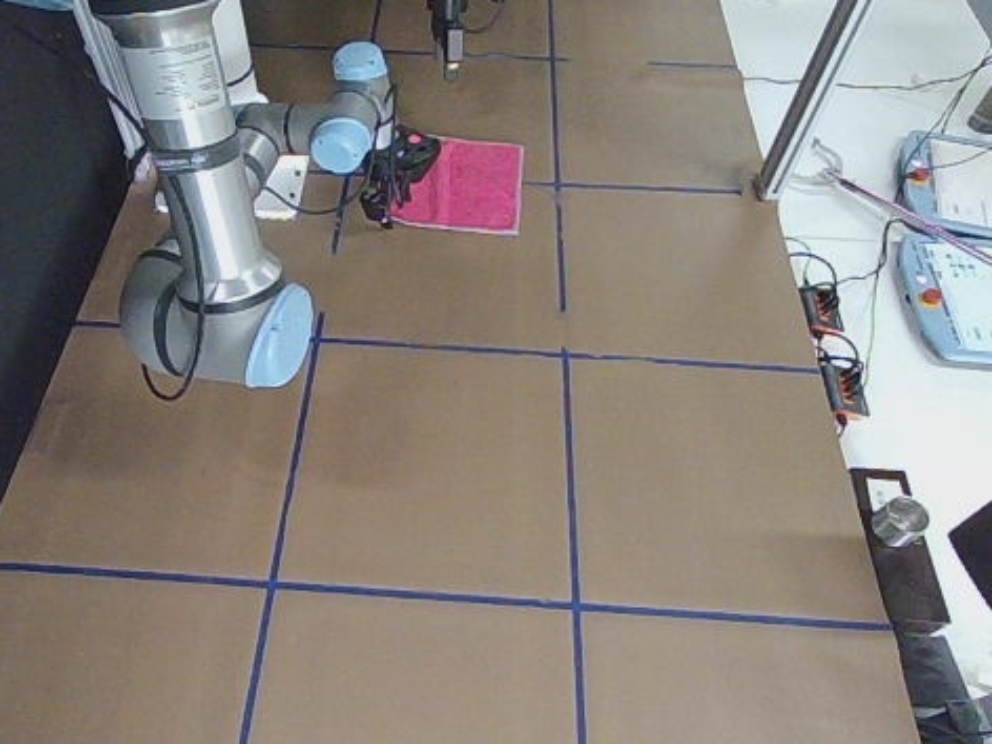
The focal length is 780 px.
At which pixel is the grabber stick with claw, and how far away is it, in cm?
(837, 177), 162.8 cm
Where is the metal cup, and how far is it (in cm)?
(898, 522), 108.6 cm
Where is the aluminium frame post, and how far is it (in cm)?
(835, 57), 119.1 cm
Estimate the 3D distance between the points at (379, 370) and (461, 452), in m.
0.191
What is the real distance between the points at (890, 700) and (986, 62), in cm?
164.9
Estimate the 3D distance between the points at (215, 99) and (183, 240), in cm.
14.6
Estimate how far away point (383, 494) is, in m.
1.097
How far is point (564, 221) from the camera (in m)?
1.411
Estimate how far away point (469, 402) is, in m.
1.189
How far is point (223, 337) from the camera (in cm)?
82.0
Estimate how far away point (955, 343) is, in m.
1.344
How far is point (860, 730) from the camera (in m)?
0.921
